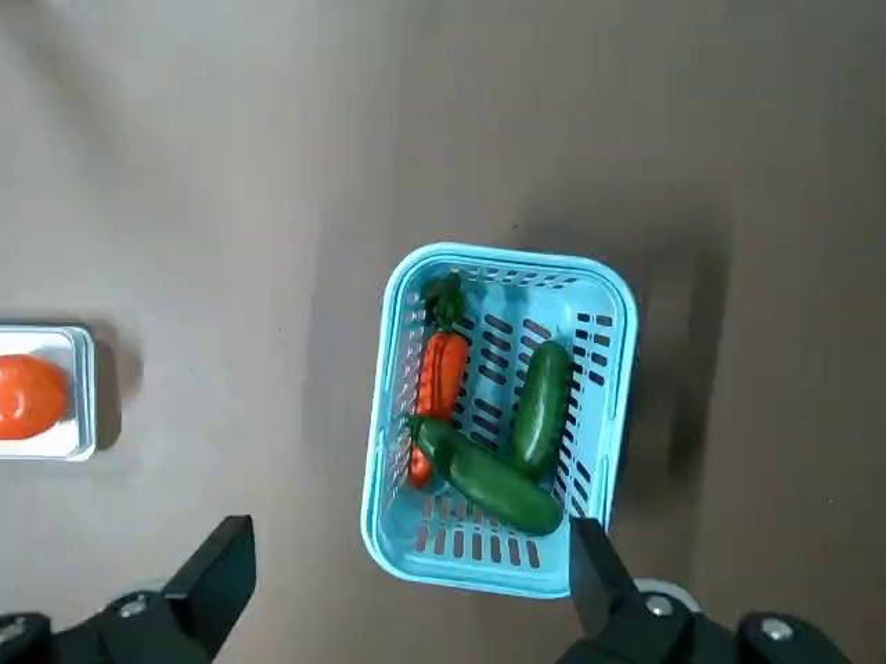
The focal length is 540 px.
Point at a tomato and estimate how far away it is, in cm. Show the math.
Pixel: (28, 394)
Opposite edges: (34, 357), (34, 436)
Size in pixels = 436 − 357 = 79 px
True size ≈ 7.8 cm
Depth = focal length × true size / size in pixels = 540 × 7.8 / 79 = 53.3 cm
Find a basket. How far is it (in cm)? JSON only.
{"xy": [395, 347], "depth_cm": 43.1}
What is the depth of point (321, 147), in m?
0.571
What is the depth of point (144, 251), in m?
0.587
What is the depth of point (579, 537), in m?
0.127
